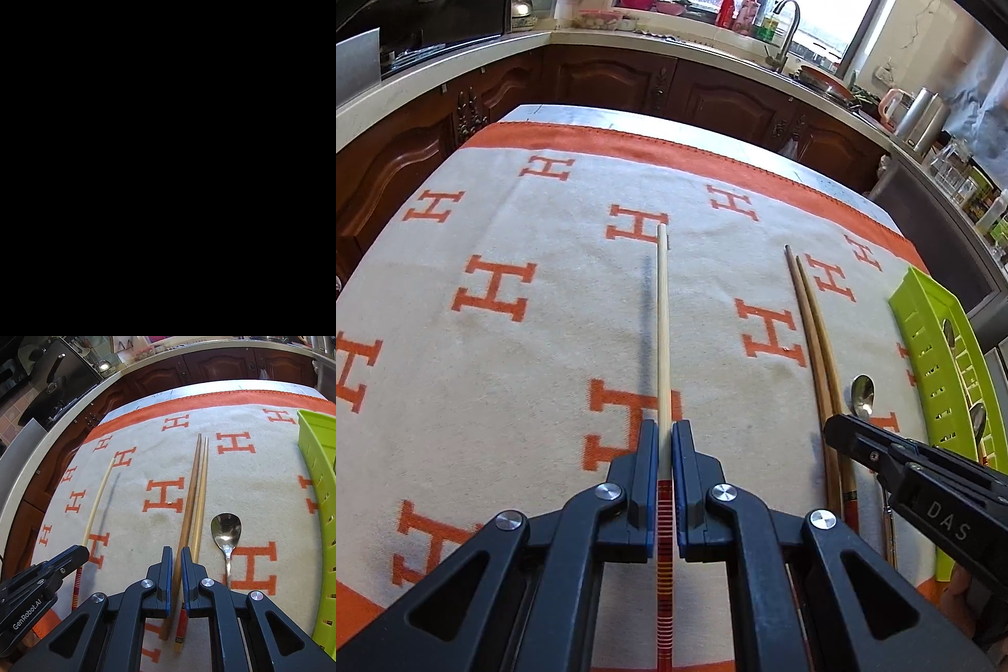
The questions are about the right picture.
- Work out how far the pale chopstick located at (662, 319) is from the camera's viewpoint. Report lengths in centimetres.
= 16
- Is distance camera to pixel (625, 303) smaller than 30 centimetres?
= yes
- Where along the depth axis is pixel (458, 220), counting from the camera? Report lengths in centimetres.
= 19
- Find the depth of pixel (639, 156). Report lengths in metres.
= 0.29
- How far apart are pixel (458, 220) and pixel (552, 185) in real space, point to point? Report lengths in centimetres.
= 8
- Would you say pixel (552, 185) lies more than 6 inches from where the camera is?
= yes
